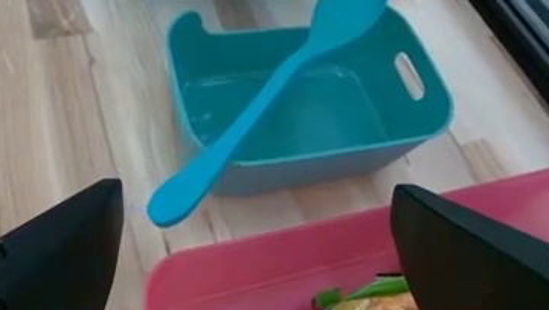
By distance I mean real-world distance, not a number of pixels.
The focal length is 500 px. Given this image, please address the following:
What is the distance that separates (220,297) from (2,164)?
0.14 m

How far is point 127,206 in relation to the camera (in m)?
0.27

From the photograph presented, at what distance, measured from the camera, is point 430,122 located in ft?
0.98

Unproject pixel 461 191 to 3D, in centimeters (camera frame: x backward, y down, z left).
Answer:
(-25.6, 1.7, -9.0)

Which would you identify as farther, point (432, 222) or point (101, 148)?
point (101, 148)

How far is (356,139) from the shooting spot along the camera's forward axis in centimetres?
33.4

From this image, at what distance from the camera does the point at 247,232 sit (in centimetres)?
28.5

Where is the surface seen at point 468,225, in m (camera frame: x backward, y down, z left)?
(-0.089, 0.012, -0.032)

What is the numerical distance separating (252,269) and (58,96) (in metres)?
0.16

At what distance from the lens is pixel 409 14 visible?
41.4cm

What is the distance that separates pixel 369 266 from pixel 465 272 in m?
0.20

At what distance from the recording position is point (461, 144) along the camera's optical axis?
35.9 cm

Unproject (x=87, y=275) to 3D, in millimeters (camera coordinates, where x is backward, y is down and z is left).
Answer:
(-83, 21, 32)

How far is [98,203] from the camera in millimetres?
89

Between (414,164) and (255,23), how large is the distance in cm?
15.0

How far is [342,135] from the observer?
1.092 feet

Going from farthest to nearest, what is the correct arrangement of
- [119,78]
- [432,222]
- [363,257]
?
[119,78] > [363,257] > [432,222]

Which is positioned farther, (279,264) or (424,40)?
(424,40)

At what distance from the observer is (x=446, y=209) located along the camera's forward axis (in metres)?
0.10

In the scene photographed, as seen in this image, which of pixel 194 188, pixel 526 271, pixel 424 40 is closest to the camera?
pixel 526 271

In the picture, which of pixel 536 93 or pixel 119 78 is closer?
pixel 119 78

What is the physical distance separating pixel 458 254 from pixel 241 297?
19.2cm

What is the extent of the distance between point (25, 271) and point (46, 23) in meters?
0.30
